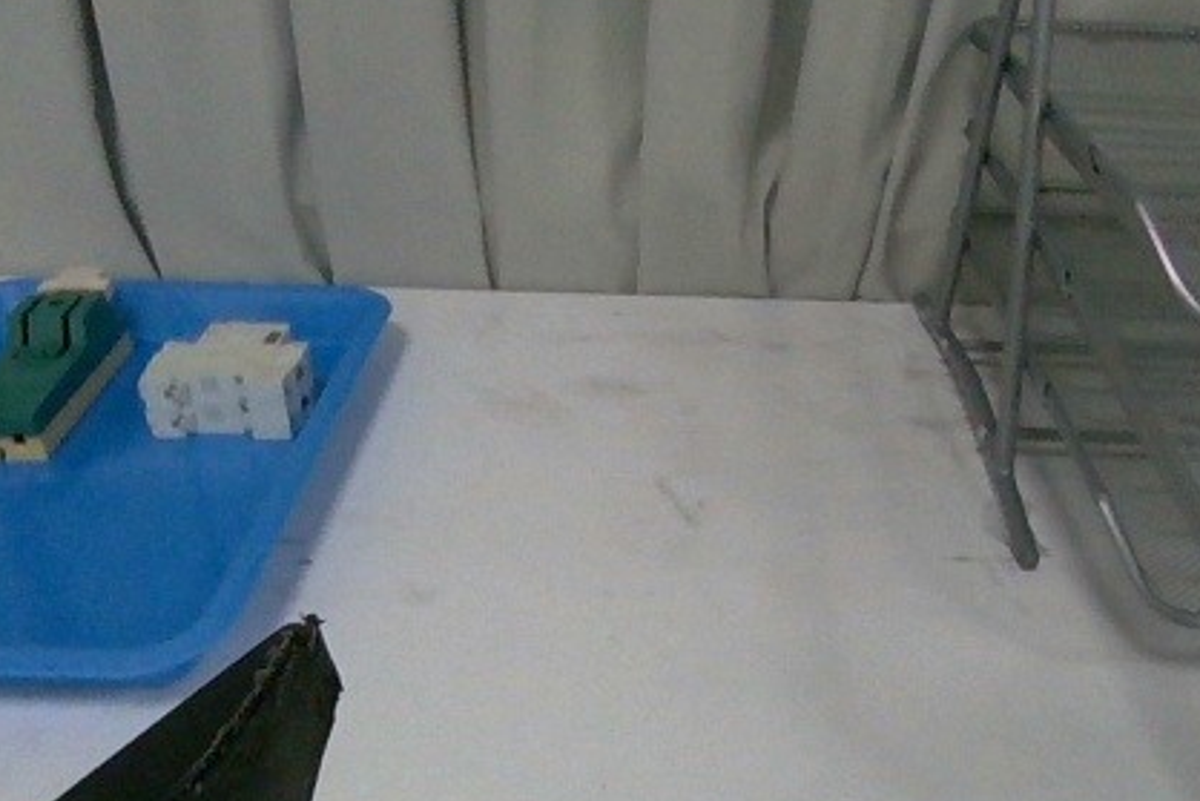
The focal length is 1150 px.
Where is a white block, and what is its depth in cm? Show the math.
Location: (225, 386)
Edge pixels: (139, 381), (314, 381)
Span in the image = 314 - 139 = 175 px
Real span: about 8.4 cm
Depth = focal length * real span / span in the image = 1150 * 8.4 / 175 = 55.2 cm
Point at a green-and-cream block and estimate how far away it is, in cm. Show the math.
Location: (35, 368)
Edge pixels: (2, 349), (85, 411)
Span in the image = sqrt((85 - 2)^2 + (411 - 349)^2) = 104 px
Real span: about 5.5 cm
Depth = focal length * real span / span in the image = 1150 * 5.5 / 104 = 60.8 cm
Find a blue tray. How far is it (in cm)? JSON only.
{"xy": [50, 521], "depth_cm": 52.9}
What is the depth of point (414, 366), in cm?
66.6
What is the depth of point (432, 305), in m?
0.729
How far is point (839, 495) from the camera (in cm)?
56.7
